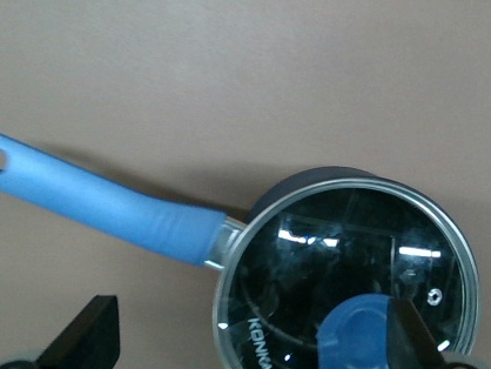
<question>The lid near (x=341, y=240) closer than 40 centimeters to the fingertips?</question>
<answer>yes</answer>
